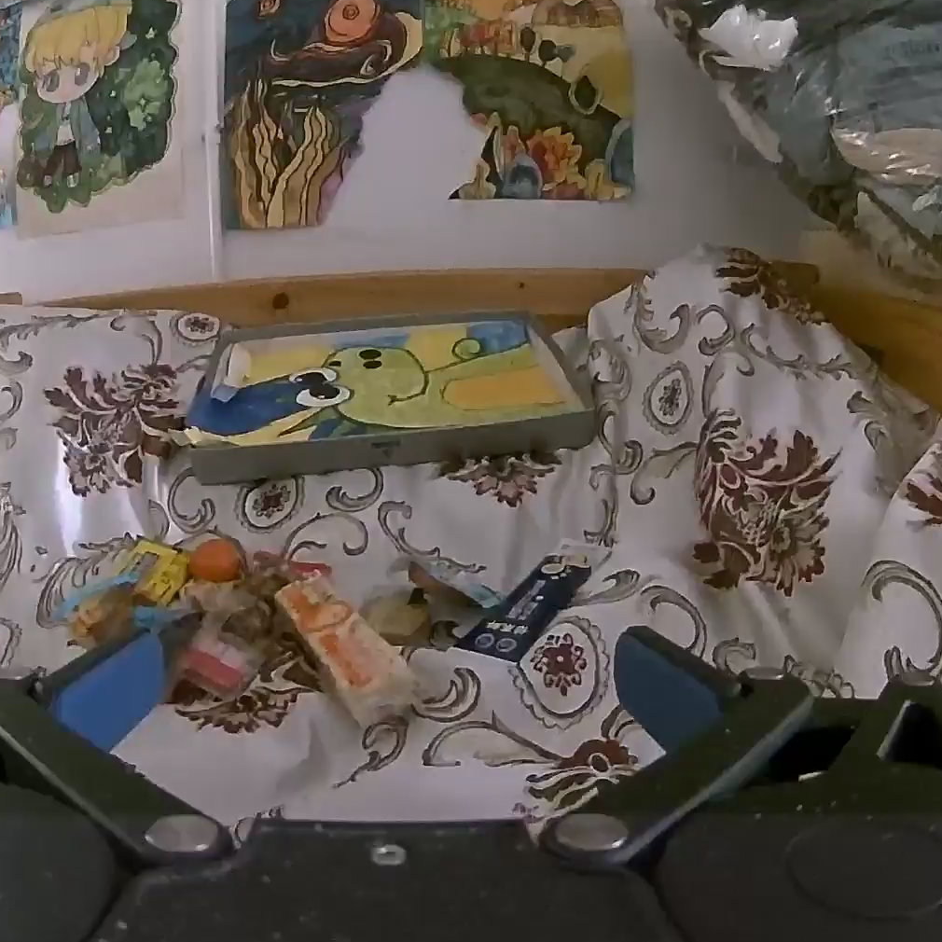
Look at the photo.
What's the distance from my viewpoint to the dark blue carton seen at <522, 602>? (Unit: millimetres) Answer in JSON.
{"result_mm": 439}
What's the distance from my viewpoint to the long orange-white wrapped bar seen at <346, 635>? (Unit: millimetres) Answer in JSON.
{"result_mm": 375}
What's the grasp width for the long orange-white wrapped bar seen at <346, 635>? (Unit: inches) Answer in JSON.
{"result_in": 1.4}
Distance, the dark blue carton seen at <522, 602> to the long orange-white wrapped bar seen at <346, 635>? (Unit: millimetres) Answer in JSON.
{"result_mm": 127}
